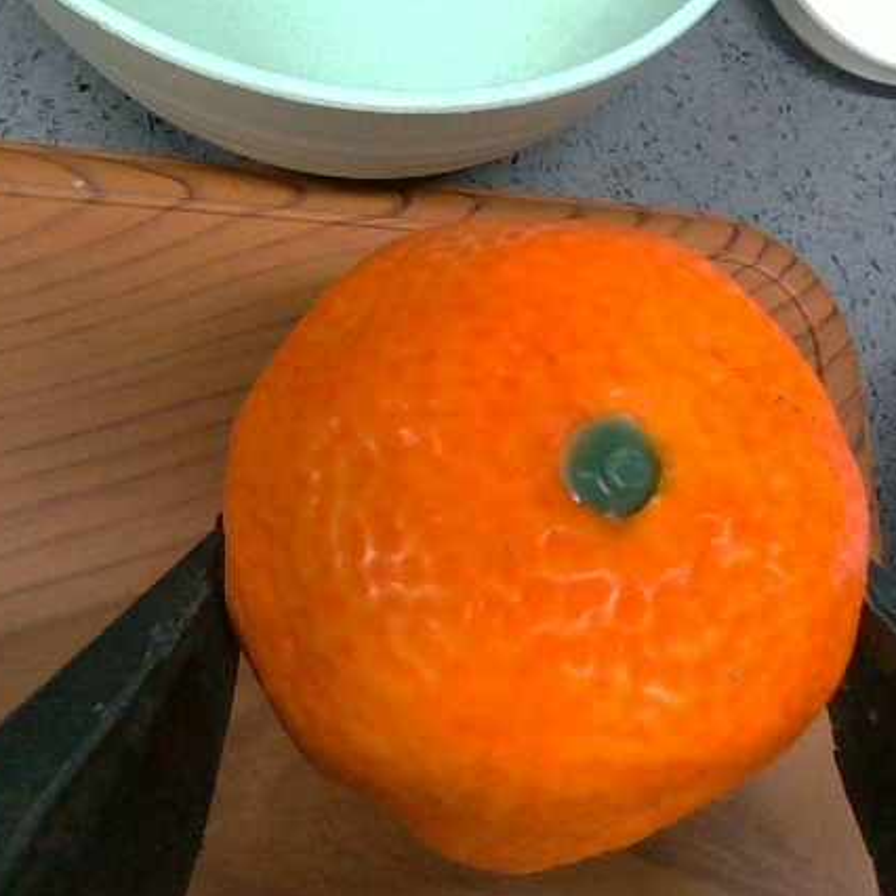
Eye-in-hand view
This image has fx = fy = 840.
Question: Set the gripper width for the orange: how wide is it?
(a) 15 centimetres
(b) 10 centimetres
(c) 6 centimetres
Answer: c

Question: From the camera's point of view, which is nearer: the orange or the cutting board at (24, 335)?
(a) the cutting board
(b) the orange
Answer: b

